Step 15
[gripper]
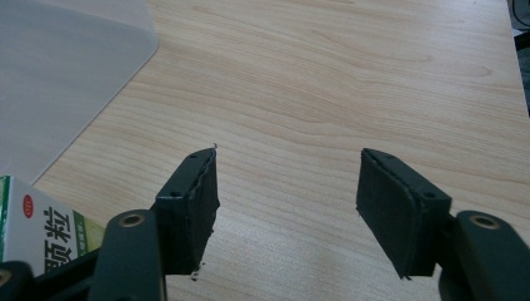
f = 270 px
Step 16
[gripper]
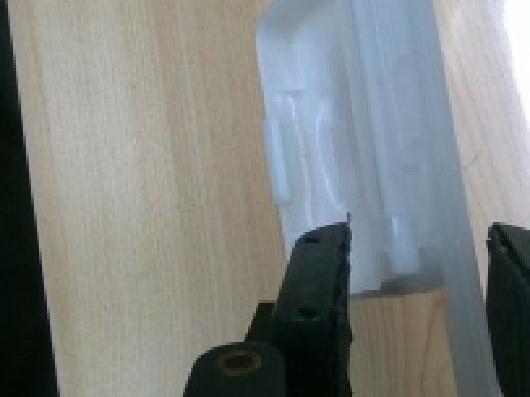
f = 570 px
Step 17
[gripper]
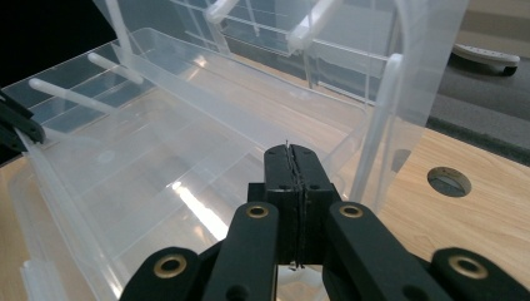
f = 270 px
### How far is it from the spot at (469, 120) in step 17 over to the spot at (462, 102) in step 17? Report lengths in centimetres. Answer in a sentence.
A straight line from the spot at (469, 120) in step 17 to the spot at (462, 102) in step 17 would be 14.6 centimetres long.

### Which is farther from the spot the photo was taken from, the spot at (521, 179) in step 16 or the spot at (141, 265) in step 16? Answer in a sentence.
Comparing the spot at (141, 265) in step 16 and the spot at (521, 179) in step 16, the more distant object is the spot at (141, 265) in step 16.

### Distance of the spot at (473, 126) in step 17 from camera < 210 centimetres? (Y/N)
Y

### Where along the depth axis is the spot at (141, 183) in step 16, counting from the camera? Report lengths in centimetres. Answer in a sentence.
Seen from the camera, the spot at (141, 183) in step 16 lies at a depth of 20.3 centimetres.

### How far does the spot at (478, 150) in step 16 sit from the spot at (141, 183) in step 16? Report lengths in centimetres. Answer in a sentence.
Between the spot at (141, 183) in step 16 and the spot at (478, 150) in step 16, the distance is 11.2 centimetres.

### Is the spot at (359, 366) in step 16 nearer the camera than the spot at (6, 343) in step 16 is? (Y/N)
Y

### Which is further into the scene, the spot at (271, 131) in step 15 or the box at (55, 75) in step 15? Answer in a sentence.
Given the spot at (271, 131) in step 15 and the box at (55, 75) in step 15, the farther one from the lens is the box at (55, 75) in step 15.

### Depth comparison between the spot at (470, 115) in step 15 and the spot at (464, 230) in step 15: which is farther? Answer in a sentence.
Between the spot at (470, 115) in step 15 and the spot at (464, 230) in step 15, the greater distance from the camera belongs to the spot at (470, 115) in step 15.

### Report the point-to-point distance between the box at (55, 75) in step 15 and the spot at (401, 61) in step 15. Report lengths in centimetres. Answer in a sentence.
The estimated distance from the spot at (401, 61) in step 15 to the box at (55, 75) in step 15 is 27.0 centimetres.

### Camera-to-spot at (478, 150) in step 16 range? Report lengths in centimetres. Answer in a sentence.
The spot at (478, 150) in step 16 appears at a camera distance of 17.1 centimetres.

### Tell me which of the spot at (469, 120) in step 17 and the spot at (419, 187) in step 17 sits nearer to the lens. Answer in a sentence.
Of the spot at (469, 120) in step 17 and the spot at (419, 187) in step 17, the camera is closer to the spot at (419, 187) in step 17.

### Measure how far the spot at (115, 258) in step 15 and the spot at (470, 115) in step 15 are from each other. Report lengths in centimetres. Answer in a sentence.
The 3D distance between the spot at (115, 258) in step 15 and the spot at (470, 115) in step 15 comes to 21.8 centimetres.

